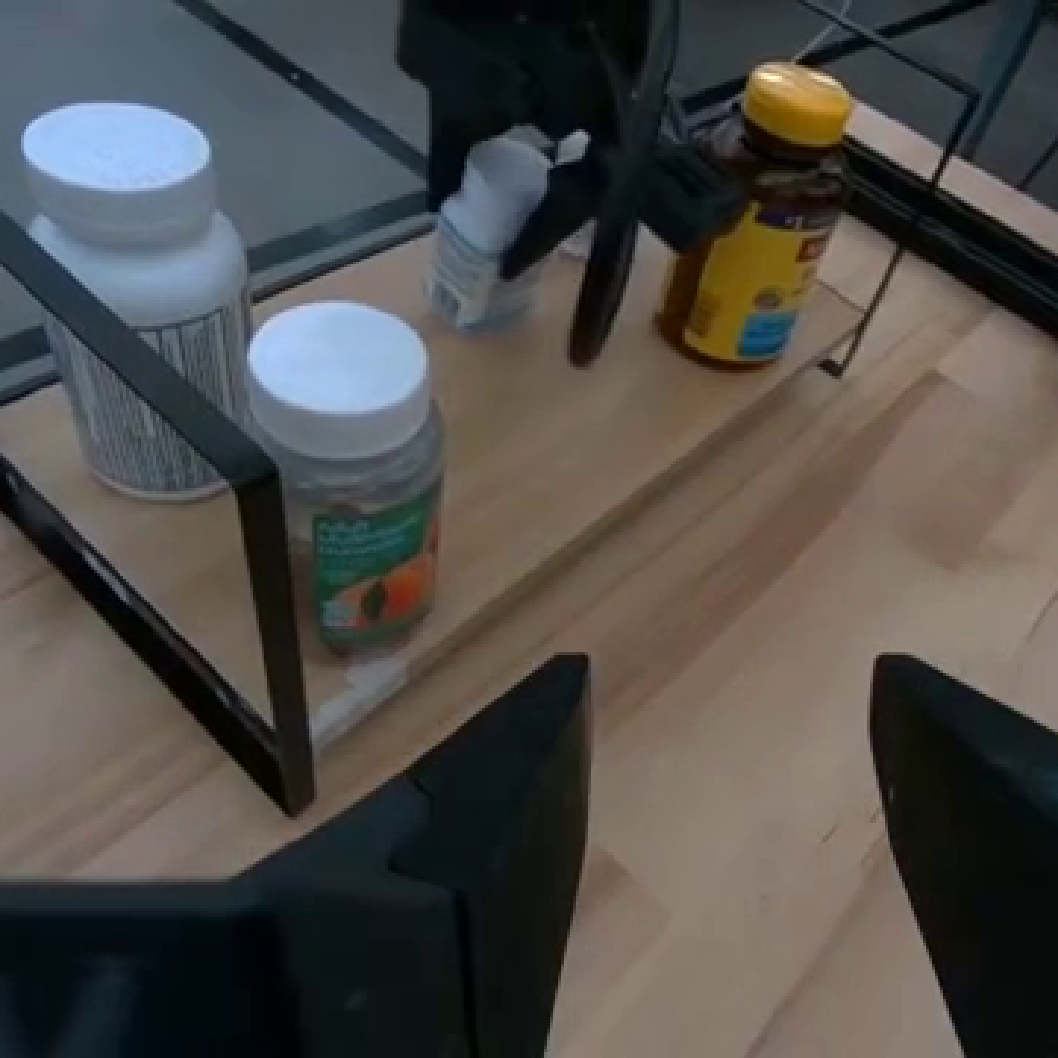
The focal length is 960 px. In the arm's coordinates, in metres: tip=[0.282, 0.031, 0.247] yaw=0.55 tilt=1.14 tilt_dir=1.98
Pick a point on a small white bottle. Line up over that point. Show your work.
Small white bottle: at (489, 230)
Spot straight below the gripper: below the image
Error right in the image ≈ -0.048 m
Error up in the image ≈ 0.322 m
Image right, in the arm's axes = (cos(yaw), sin(yaw)) = (cos(0.55), sin(0.55)) = (0.853, 0.523)
Image up, in the arm's axes = (-sin(yaw), cos(yaw)) = (-0.523, 0.853)
Move = error right * image right + error up * image up = -0.048 * (0.853, 0.523) + 0.322 * (-0.523, 0.853) = (-0.209, 0.250) m
Goal = tip + move = (0.282, 0.031) + (-0.209, 0.250) = (0.073, 0.281) m
Length of the move = sqrt((-0.209)^2 + 0.250^2) = 0.326 m
Lined up before moving (within 0.02 m)? 0.326 >= 0.02, so no
